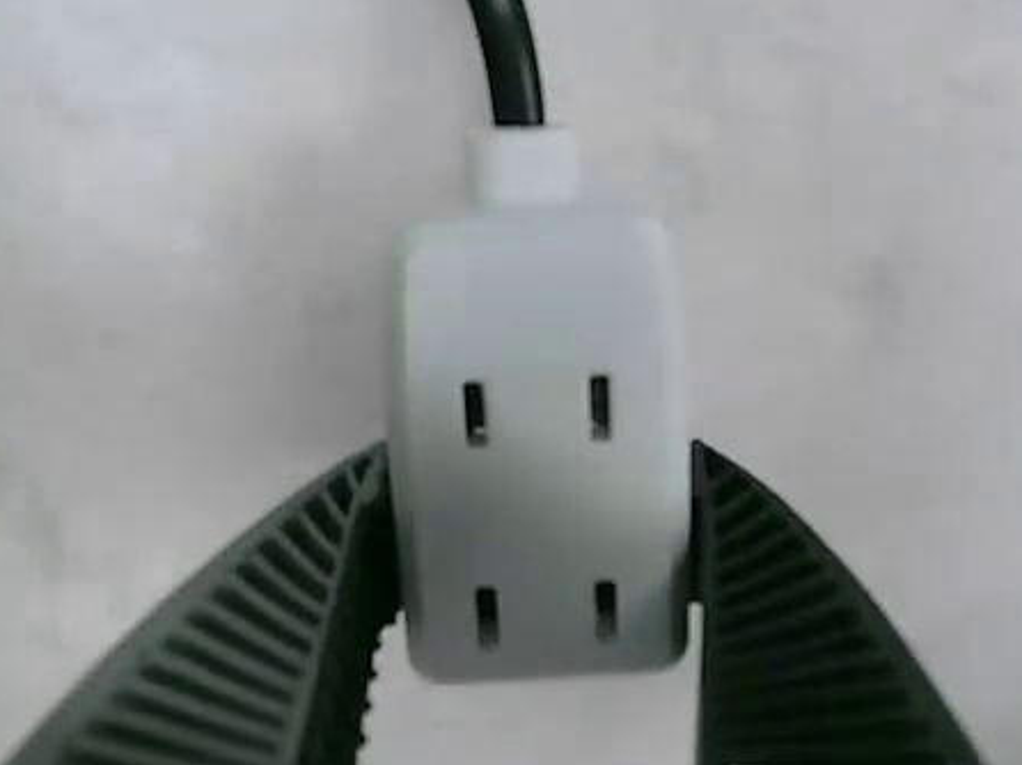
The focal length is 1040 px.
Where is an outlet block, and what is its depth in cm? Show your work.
Location: (537, 317)
Edge pixels: (522, 210), (556, 676)
Apparent span = √((556 - 522)² + (676 - 210)²) = 467 px
True span ≈ 5.0 cm
Distance from the camera = focal length · true span / apparent span = 1040 · 5.0 / 467 = 11.1 cm
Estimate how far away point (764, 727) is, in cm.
8.5
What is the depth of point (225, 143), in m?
0.129
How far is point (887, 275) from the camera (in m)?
0.140
